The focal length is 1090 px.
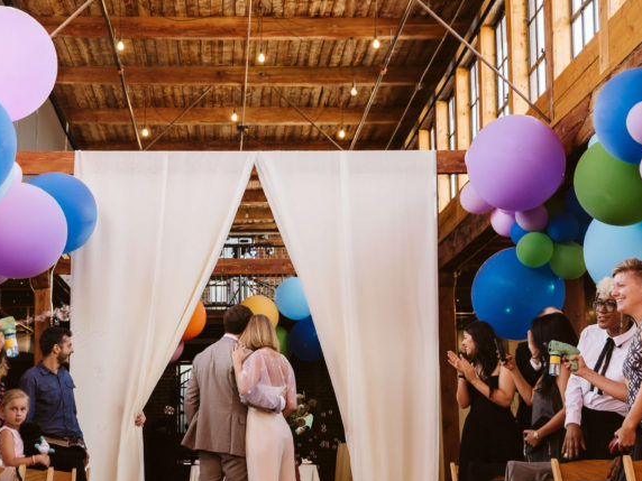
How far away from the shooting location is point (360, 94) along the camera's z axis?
42.0ft

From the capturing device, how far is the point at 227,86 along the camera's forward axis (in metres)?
12.6

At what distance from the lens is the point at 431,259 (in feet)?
23.9

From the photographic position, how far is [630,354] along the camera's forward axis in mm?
4283

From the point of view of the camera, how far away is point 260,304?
11963 millimetres

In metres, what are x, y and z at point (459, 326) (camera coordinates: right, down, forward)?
(2.15, 1.35, 17.13)

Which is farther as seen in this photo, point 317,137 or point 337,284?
point 317,137

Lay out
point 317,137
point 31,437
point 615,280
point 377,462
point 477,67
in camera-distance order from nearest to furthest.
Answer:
point 615,280, point 31,437, point 377,462, point 477,67, point 317,137

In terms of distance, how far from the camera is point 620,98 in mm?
4927

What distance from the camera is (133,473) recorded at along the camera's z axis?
681cm

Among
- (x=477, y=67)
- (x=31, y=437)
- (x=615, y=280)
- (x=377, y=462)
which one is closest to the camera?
(x=615, y=280)

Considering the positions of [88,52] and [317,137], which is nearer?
[88,52]

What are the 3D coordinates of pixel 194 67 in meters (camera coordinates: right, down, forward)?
(-1.37, -1.87, 11.82)

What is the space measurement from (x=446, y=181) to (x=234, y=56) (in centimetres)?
270

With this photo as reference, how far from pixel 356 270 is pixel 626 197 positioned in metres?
2.56

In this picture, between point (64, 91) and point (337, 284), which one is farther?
point (64, 91)

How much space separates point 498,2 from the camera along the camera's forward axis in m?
9.87

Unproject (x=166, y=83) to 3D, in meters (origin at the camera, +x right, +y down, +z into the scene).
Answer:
(-1.66, -1.69, 11.77)

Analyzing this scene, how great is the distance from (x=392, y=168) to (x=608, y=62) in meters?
1.55

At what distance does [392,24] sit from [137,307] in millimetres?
4765

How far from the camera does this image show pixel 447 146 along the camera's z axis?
475 inches

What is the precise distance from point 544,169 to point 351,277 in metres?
1.82

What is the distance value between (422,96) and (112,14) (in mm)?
4136
